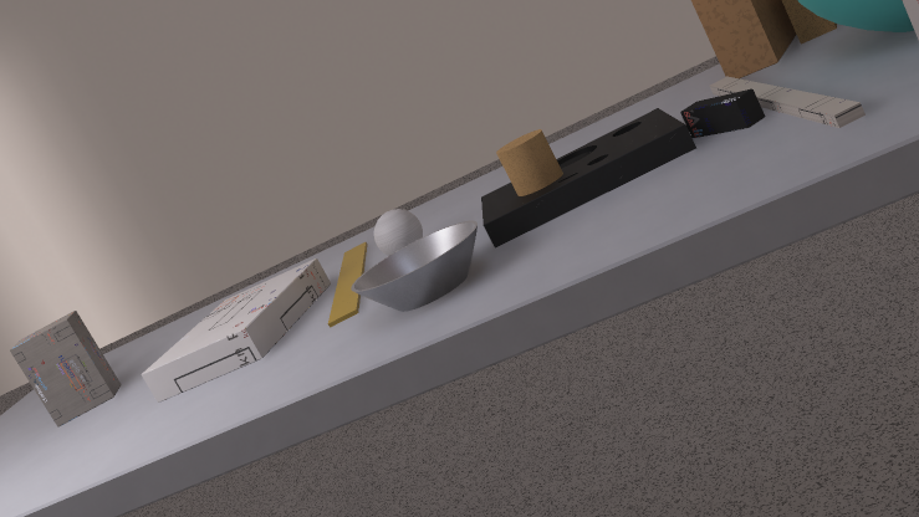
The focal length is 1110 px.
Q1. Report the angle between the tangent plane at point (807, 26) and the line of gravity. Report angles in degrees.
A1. 0 deg

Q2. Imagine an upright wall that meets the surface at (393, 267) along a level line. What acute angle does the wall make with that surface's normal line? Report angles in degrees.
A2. 53 deg

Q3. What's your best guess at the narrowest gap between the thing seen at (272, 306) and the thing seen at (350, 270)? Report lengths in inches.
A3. 0.4 in

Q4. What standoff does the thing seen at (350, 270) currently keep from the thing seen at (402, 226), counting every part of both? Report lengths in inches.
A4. 1.1 in

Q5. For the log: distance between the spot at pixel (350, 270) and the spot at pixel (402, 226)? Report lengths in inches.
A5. 4.0 in

